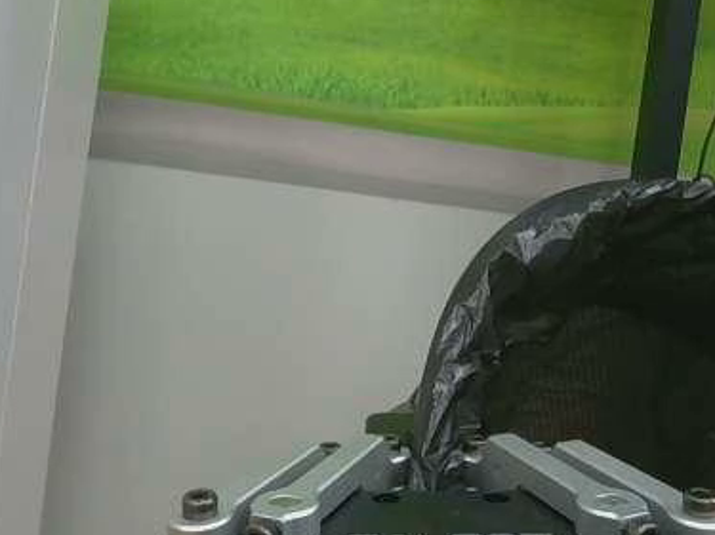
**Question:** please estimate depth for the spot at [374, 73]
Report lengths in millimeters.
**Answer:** 969 mm

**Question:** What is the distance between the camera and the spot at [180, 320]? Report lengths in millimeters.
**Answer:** 964 mm

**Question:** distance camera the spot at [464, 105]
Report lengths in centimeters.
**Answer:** 98.1 cm

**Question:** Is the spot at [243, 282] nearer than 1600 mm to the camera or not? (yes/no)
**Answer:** yes

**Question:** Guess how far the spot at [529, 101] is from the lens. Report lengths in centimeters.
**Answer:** 98.9 cm

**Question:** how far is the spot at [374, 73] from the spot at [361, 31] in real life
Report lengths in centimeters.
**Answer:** 5.6 cm

